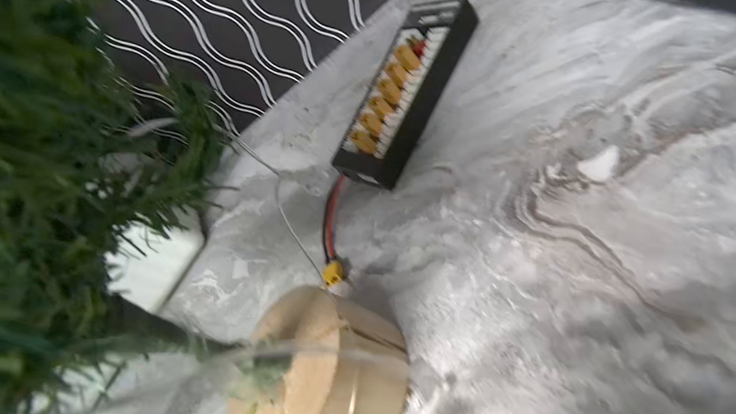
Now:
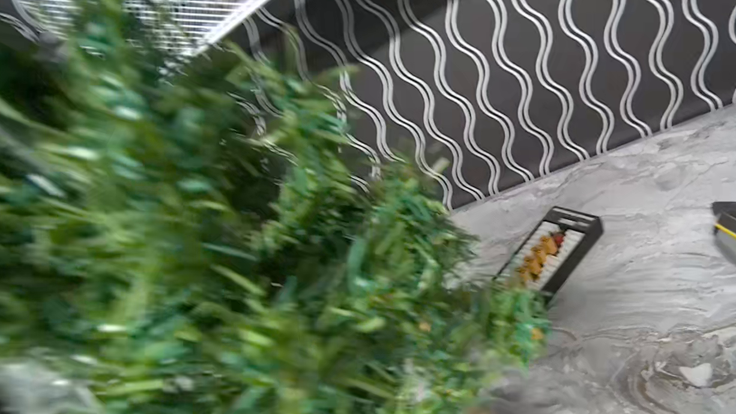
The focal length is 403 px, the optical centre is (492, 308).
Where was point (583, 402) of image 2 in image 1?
[465, 248]
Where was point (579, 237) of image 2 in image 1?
[442, 34]
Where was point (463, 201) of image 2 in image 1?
[327, 53]
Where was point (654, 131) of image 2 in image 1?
out of view
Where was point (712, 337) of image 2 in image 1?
[617, 109]
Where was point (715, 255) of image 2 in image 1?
out of view
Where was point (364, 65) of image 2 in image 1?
out of view
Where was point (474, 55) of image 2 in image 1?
out of view
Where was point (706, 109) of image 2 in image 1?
out of view
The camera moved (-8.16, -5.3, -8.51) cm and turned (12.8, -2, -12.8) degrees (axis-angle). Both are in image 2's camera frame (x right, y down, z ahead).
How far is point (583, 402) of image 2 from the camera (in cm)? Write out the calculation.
In image 1: (465, 248)
Lens distortion: small
With the camera's turn undone = (465, 248) rotated by (-12.8, 2, 12.8) degrees = (483, 335)
Parallax in x = 483 - 583 = -100 px
Pixels from centre = 483 - 492 = -9 px
Depth = (focal length · move right - pixels from centre · move ahead) / parallax = (403 · (-8.16) - (-9) · (-8.51)) / (-100) = (-3288.48 - 76.59) / (-100) = -3365.07 / (-100) = 33.7 cm
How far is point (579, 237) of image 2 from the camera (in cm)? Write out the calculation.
In image 1: (442, 34)
Lens distortion: small, but non-square pixels can throw off triangulation
Depth by eye ≈ 42.2 cm
